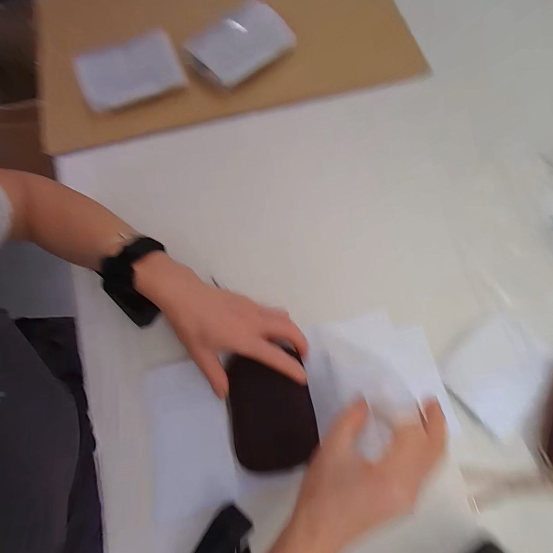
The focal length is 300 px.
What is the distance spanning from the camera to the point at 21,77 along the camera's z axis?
0.768 metres

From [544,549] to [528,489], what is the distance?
0.050 metres

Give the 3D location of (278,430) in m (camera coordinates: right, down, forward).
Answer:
(0.002, 0.153, 0.298)

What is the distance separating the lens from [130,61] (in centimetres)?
42.5

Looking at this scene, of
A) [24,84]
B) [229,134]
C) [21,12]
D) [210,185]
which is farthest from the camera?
[24,84]

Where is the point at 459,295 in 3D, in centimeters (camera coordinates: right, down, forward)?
(22.8, 2.4, 38.1)

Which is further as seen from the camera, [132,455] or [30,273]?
[30,273]

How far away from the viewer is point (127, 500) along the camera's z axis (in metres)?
0.302

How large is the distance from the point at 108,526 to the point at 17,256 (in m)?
0.504

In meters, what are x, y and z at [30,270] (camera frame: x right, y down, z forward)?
(-0.470, -0.012, 0.577)

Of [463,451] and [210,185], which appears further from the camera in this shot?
[210,185]

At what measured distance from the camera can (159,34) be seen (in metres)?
0.434

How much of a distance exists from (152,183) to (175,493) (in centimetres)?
42.7

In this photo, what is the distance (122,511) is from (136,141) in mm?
450

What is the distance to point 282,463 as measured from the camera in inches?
11.34

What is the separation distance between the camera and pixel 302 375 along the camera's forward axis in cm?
30.5

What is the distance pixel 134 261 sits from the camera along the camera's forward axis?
0.966 feet

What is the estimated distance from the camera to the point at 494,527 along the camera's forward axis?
0.944 ft

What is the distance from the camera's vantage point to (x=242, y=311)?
12.00 inches

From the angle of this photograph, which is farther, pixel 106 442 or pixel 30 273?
pixel 30 273

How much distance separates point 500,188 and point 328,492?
0.391 m

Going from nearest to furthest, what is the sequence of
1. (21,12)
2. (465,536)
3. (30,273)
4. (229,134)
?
(465,536) → (229,134) → (30,273) → (21,12)

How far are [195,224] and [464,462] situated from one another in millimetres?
513
